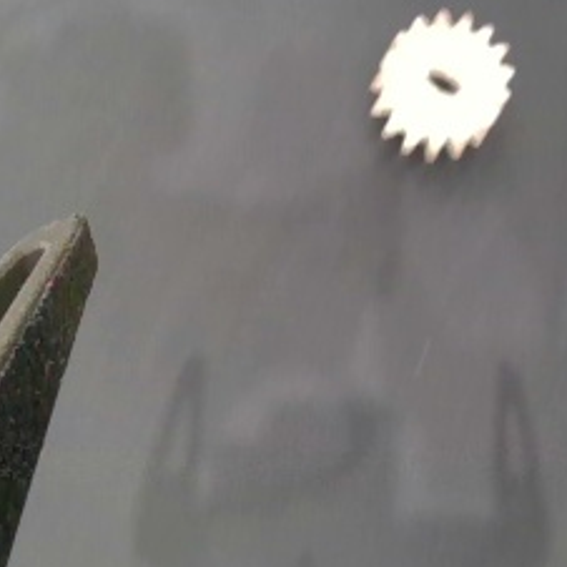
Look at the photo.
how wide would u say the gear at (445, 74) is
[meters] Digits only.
0.042
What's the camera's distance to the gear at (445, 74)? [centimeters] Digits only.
27.0
